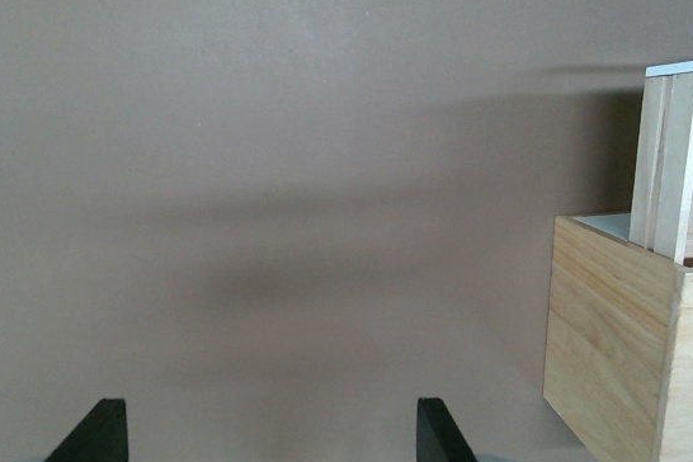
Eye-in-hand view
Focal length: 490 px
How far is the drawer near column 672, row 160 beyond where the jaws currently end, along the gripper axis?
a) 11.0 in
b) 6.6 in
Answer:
a
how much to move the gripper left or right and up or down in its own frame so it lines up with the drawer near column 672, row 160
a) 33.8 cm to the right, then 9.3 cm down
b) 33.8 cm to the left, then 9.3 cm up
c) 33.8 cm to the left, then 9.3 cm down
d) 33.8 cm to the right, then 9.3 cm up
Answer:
d
